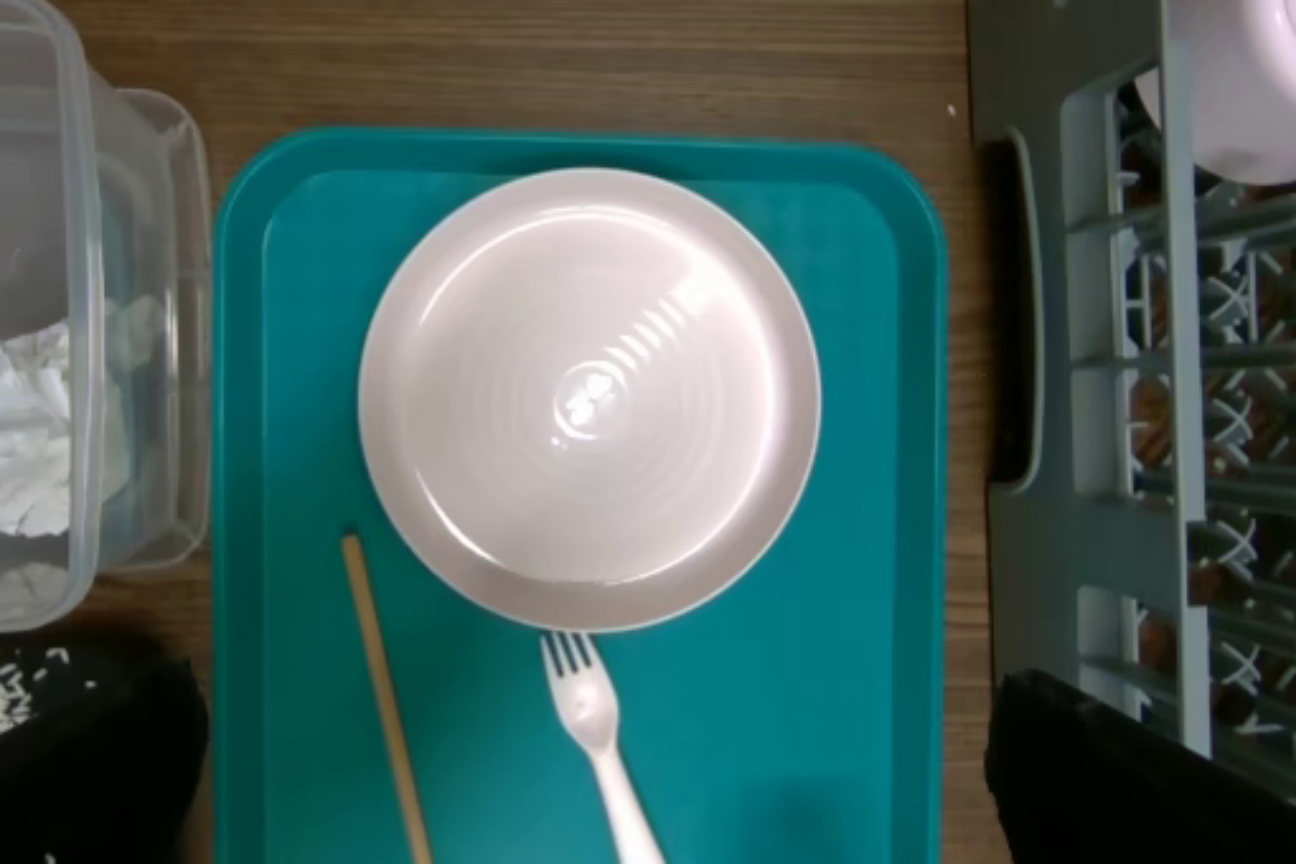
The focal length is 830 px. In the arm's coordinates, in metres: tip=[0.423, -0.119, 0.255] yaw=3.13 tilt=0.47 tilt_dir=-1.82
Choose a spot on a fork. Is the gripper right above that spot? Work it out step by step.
Fork: at (578, 674)
Where the gripper would land: (523, 490)
Offset right in the image ≈ 0.024 m
Offset up in the image ≈ -0.078 m
Image right, in the arm's axes = (cos(yaw), sin(yaw)) = (cos(3.13), sin(3.13)) = (-1.000, 0.012)
Image up, in the arm's axes = (-sin(yaw), cos(yaw)) = (-0.012, -1.000)
Move = offset right × image right + offset up × image up = 0.024 × (-1.000, 0.012) + (-0.078) × (-0.012, -1.000) = (-0.023, 0.078) m
Goal = tip + move = (0.423, -0.119) + (-0.023, 0.078) = (0.400, -0.041) m
Length of the move = √((-0.023)² + 0.078²) = 0.081 m
Lined up (within 0.02 m)? 0.081 ≥ 0.02, so no
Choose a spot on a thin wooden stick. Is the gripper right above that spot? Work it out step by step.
Thin wooden stick: at (351, 537)
Where the gripper would land: (523, 490)
Offset right in the image ≈ -0.070 m
Offset up in the image ≈ -0.020 m
Image right, in the arm's axes = (cos(yaw), sin(yaw)) = (cos(3.13), sin(3.13)) = (-1.000, 0.012)
Image up, in the arm's axes = (-sin(yaw), cos(yaw)) = (-0.012, -1.000)
Move = offset right × image right + offset up × image up = -0.070 × (-1.000, 0.012) + (-0.020) × (-0.012, -1.000) = (0.070, 0.019) m
Goal = tip + move = (0.423, -0.119) + (0.070, 0.019) = (0.493, -0.100) m
Length of the move = √(0.070² + 0.019²) = 0.073 m
Lined up (within 0.02 m)? 0.073 ≥ 0.02, so no
